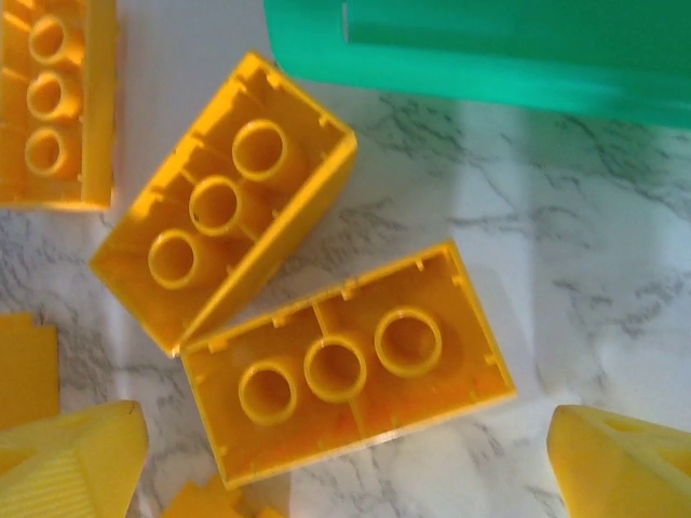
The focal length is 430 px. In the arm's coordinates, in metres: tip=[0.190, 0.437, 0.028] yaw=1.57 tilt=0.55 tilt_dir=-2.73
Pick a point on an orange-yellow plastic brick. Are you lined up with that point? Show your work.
Orange-yellow plastic brick: pixel (390, 353)
Where the gripper would land: (348, 426)
Offset right in the picture ≈ 0.010 m
Offset up in the picture ≈ 0.017 m
Picture right, in the arm's axes = (cos(yaw), sin(yaw)) = (cos(1.57), sin(1.57)) = (0.001, 1.000)
Picture up, in the arm's axes = (-sin(yaw), cos(yaw)) = (-1.000, 0.001)
Move = offset right × picture right + offset up × picture up = 0.010 × (0.001, 1.000) + 0.017 × (-1.000, 0.001) = (-0.017, 0.010) m
Target = tip + move = (0.190, 0.437) + (-0.017, 0.010) = (0.173, 0.447) m
Distance to move = √((-0.017)² + 0.010²) = 0.01972 m
Lined up (within 0.02 m)? 0.01972 < 0.02, so yes
